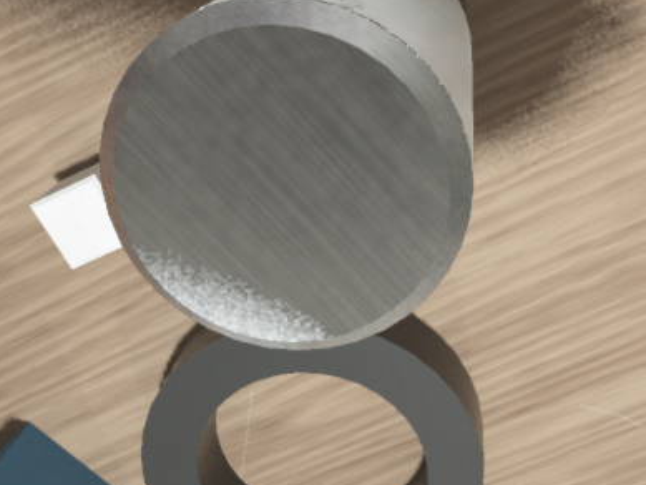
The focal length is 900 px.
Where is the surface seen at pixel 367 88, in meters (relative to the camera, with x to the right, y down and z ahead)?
(0.007, -0.025, 0.146)

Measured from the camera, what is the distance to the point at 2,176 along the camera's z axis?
11.84 inches

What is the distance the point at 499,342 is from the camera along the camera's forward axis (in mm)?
298

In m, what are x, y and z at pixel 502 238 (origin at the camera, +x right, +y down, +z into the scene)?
(0.058, -0.001, 0.283)

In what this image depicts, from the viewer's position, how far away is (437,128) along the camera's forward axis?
0.147 meters

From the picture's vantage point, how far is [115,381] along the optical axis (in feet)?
1.071

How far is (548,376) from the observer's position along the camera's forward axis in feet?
0.986

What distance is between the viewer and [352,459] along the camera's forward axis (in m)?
0.326

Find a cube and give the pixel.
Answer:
[77,218]

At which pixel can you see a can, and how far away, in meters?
[299,148], 0.152 meters

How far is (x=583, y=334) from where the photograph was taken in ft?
0.959

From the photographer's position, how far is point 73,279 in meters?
0.312
